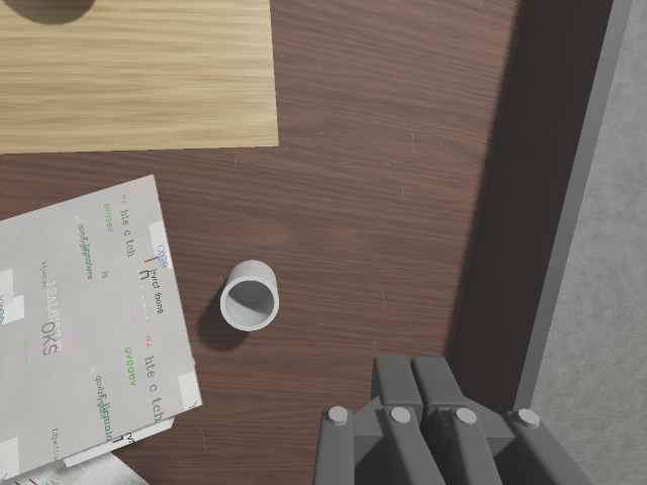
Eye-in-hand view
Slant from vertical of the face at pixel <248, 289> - 90 deg
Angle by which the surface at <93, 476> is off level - 0 deg
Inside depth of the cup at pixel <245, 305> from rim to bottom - 0.073m
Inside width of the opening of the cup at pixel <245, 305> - 0.050m
